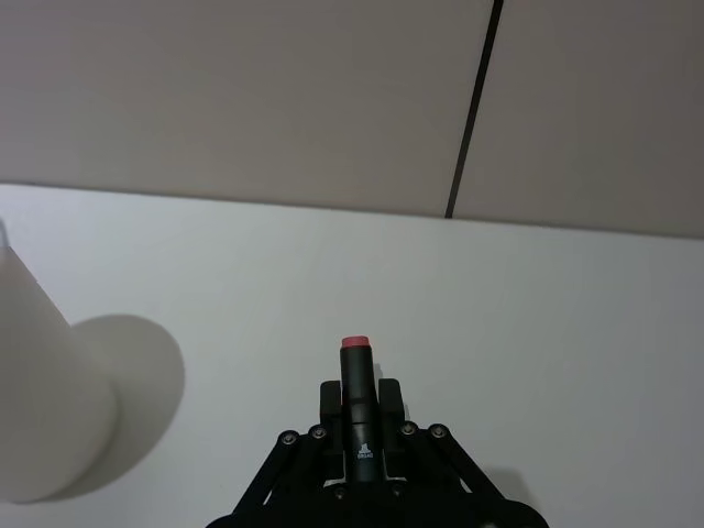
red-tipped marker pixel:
(354, 380)
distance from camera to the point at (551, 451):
20.2 cm.
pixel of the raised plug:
Not in this picture.
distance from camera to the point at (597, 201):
26.2 cm.
